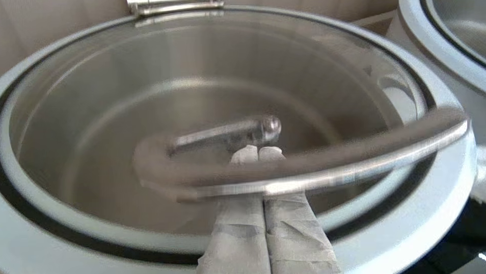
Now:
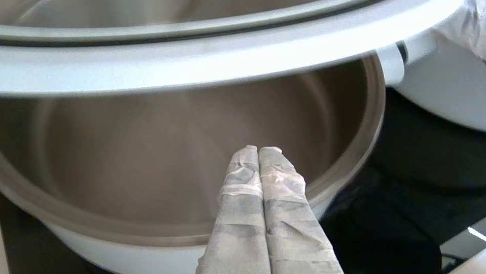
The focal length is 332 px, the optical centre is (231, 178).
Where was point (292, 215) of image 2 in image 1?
on the gripper
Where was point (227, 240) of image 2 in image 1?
on the gripper
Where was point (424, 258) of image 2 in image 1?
out of view
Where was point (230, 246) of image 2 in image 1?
on the gripper
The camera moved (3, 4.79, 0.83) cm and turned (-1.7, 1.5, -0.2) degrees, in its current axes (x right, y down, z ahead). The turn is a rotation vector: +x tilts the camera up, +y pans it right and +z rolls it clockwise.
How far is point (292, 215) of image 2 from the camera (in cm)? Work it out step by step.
Match in image 1: it moves with the camera, so can't triangulate
Estimated depth: about 9.8 cm
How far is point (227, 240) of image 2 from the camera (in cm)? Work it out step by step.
Match in image 1: it moves with the camera, so can't triangulate
Estimated depth: about 9.0 cm
